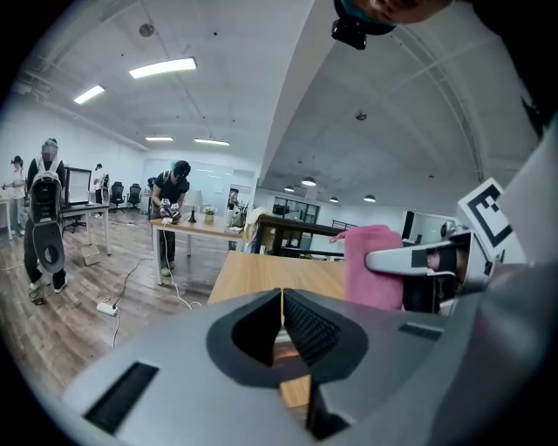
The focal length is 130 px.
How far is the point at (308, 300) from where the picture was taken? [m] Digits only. 0.09
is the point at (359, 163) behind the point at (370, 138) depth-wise yes
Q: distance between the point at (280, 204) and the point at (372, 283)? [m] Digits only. 6.61
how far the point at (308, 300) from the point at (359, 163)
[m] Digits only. 5.61
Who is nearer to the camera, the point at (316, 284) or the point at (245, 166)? point at (316, 284)
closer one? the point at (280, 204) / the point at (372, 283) point at (372, 283)
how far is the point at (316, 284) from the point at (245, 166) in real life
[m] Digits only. 5.26
